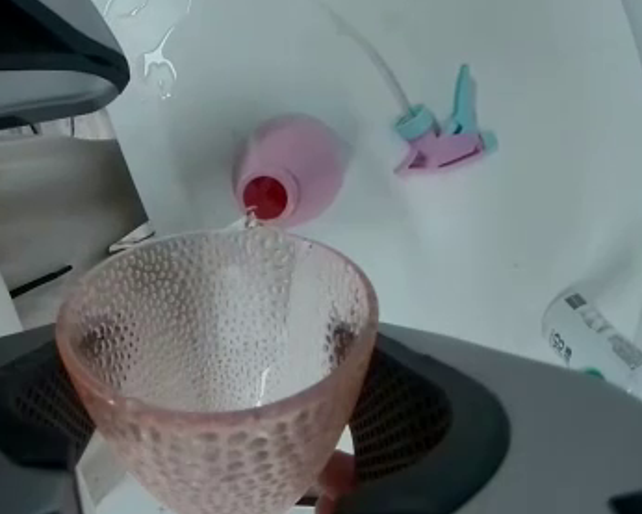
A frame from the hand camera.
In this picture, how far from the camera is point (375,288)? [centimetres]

31.4 centimetres

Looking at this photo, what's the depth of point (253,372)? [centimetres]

11.3 centimetres

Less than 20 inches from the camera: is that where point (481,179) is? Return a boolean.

true

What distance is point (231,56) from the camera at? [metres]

0.211 metres

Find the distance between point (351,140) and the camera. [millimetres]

249 millimetres

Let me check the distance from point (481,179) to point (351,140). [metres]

0.130 metres

